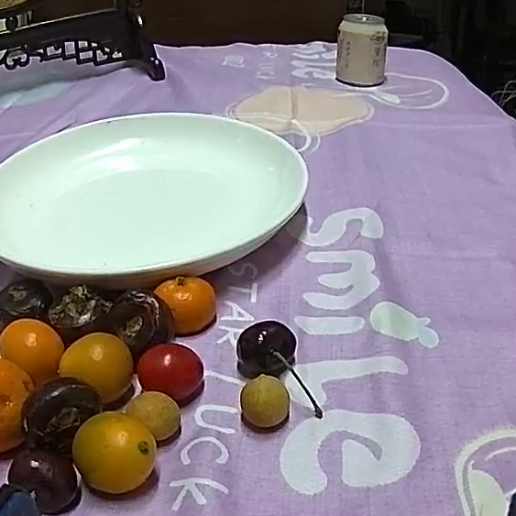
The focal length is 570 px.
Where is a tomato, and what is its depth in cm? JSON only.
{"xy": [170, 367], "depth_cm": 27.6}
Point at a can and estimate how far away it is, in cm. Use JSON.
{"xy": [363, 32], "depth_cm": 63.9}
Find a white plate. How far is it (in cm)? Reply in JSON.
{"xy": [144, 198], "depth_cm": 43.2}
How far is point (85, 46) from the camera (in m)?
0.701
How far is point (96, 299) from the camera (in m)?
0.312
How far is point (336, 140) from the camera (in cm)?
52.9
